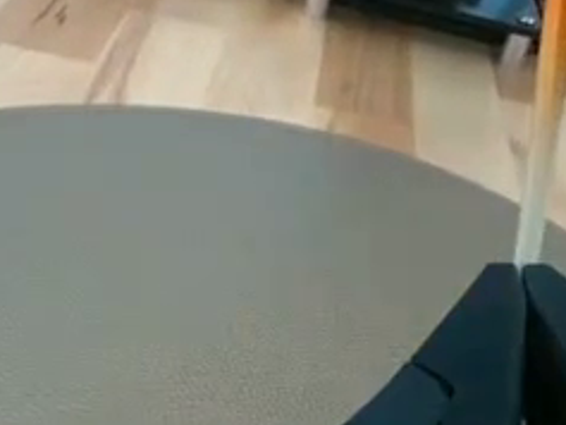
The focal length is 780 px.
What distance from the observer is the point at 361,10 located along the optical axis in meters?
0.408

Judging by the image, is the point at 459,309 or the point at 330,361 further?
the point at 330,361

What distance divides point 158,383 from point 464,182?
0.150m

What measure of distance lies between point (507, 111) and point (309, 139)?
0.112 metres

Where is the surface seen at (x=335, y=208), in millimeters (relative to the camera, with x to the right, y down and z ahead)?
(20, -1, 281)

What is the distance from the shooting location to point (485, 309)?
86 millimetres

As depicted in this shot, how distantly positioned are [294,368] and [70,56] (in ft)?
0.566

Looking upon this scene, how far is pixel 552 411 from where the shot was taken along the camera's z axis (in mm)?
80

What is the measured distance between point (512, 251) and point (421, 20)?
17.6 centimetres

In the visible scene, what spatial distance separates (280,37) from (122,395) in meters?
0.212

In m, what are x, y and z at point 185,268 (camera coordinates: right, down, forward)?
(-0.028, 0.017, 0.248)

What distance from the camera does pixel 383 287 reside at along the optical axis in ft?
0.836

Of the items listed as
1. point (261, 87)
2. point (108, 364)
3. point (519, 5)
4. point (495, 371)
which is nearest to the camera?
point (495, 371)

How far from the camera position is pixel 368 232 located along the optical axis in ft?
0.901

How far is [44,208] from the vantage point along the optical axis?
25.8 centimetres

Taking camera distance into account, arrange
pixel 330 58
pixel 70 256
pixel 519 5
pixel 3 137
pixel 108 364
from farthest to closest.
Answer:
pixel 519 5, pixel 330 58, pixel 3 137, pixel 70 256, pixel 108 364

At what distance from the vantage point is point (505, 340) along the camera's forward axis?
0.254 ft

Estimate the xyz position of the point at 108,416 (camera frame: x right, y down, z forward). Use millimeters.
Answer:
(-41, 50, 206)

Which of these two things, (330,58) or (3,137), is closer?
(3,137)

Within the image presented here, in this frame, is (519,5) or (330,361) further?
(519,5)

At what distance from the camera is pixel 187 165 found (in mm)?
286

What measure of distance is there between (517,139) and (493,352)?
11.19 inches

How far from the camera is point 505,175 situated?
0.318 meters
